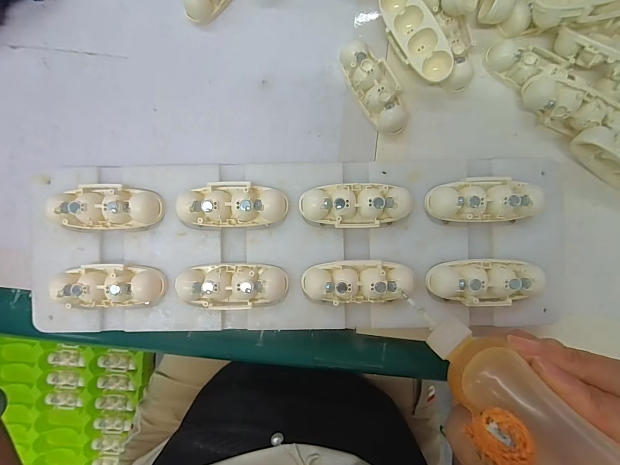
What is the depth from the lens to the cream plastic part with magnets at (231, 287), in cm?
19.8
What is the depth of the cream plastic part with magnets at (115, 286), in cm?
19.9
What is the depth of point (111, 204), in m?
0.190
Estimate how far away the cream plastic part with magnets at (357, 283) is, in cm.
19.7
